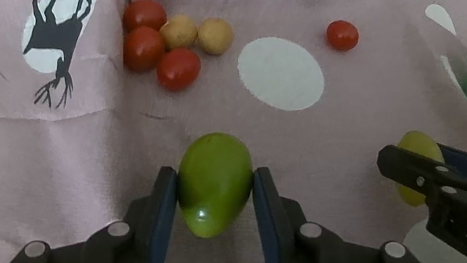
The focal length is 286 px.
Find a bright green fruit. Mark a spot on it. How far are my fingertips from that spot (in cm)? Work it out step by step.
Where the fingertips would meet: at (216, 179), depth ≈ 13.1 cm
Bright green fruit: at (215, 184), depth ≈ 10.9 cm
Ahead = object depth - fingertip depth = 10.9 - 13.1 = -2.2 cm
Right of the fingertips ≈ 0.0 cm
Down from the fingertips ≈ -0.4 cm
Total distance = √(ahead² + right² + down²) = √((-2.2)² + 0.0² + (-0.4)²) = 2.2 cm
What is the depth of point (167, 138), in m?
0.168
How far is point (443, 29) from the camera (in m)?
0.284
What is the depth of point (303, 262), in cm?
6.8
